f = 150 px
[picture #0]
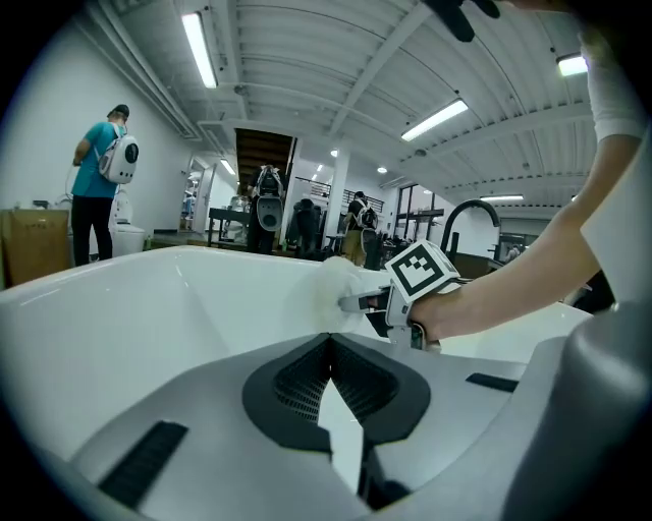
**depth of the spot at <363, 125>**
Looks like 2.22 m.

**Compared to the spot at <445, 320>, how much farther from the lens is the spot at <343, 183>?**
Around 2.68 m deeper.

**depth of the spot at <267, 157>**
It's roughly 3.05 m from the lens.

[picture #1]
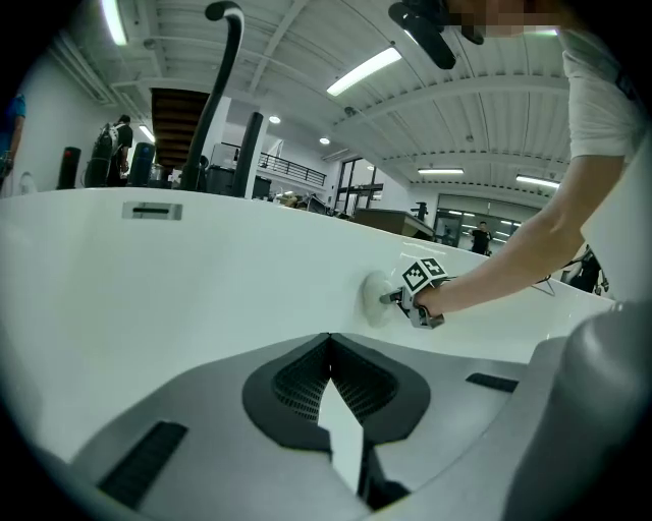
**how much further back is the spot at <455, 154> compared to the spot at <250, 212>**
2.11 m behind.

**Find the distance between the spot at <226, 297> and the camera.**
0.25 m from the camera.

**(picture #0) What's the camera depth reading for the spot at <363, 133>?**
Roughly 2.45 m.

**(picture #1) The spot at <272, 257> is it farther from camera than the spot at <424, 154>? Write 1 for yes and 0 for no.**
0

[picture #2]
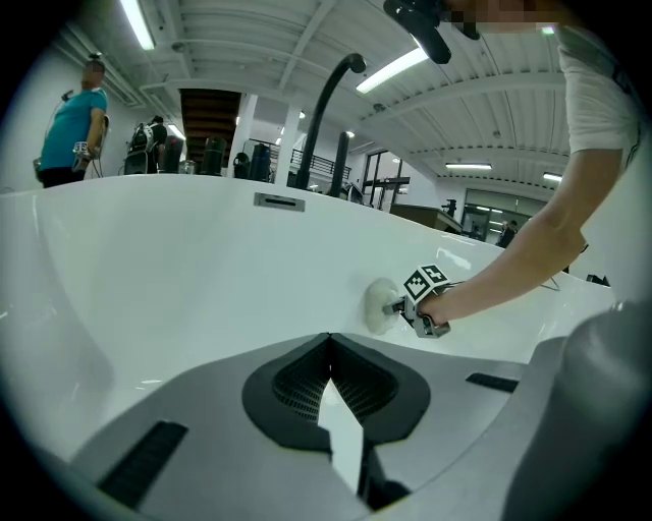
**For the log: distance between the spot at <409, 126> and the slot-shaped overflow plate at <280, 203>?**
Around 3.88 m, point to point.

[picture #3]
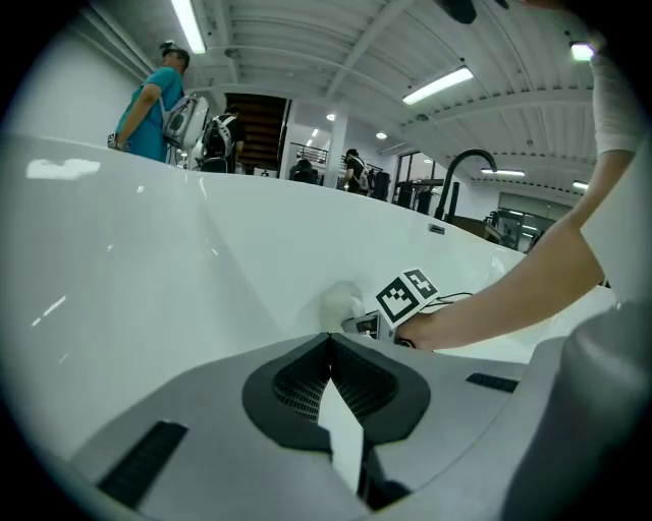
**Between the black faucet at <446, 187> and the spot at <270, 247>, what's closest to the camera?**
Going with the spot at <270, 247>.

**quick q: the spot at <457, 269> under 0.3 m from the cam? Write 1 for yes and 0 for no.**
0

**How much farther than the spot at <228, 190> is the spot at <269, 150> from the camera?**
3.04 m behind.

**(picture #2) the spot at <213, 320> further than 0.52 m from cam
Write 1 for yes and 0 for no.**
0

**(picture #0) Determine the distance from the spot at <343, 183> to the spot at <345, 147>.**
The distance is about 0.80 m.

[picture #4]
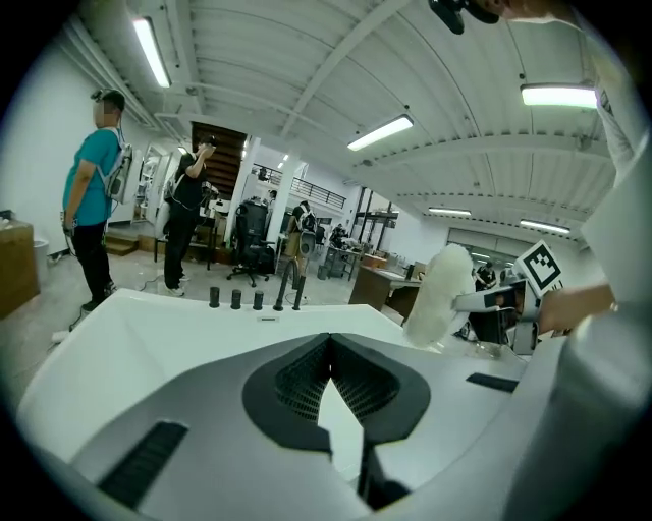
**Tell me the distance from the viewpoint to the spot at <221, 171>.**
Approximately 3.24 m.

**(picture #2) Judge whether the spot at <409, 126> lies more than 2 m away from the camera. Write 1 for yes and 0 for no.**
1

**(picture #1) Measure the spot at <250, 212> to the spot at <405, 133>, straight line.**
About 3.74 m, straight-line.

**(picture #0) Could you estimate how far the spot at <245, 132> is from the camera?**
That's 2.43 m.

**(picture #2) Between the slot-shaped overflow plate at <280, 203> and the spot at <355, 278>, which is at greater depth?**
The farther one is the spot at <355, 278>.

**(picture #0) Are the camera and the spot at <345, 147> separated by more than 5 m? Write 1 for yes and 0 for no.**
0

